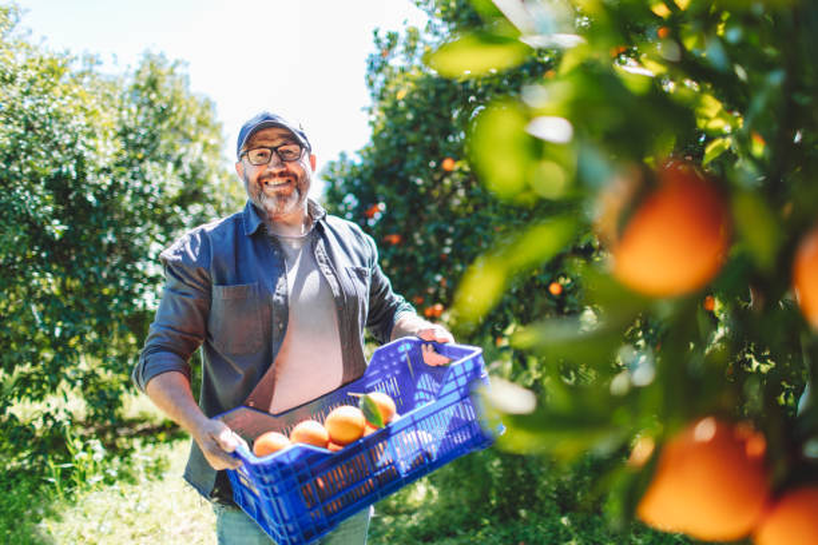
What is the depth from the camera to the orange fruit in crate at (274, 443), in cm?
166.7
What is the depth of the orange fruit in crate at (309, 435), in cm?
169.7
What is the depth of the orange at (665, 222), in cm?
37.4
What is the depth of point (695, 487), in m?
0.421
